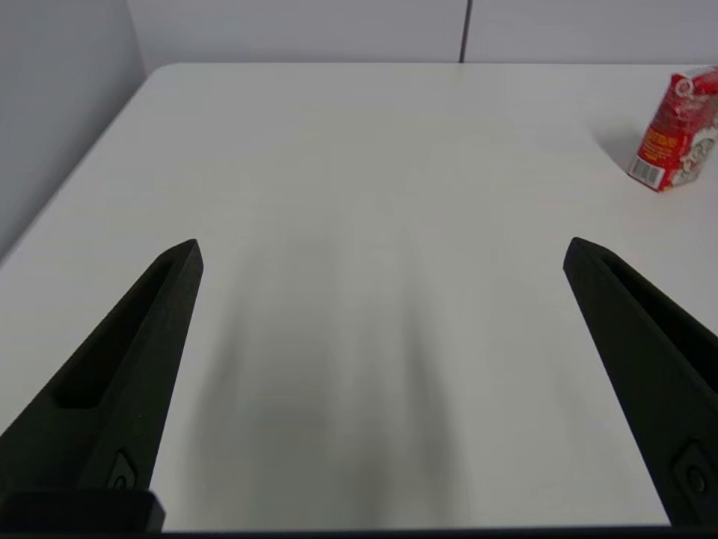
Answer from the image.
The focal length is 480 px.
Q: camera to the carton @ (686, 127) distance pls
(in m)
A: approx. 0.358 metres
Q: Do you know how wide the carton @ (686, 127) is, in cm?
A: approx. 5.4 centimetres
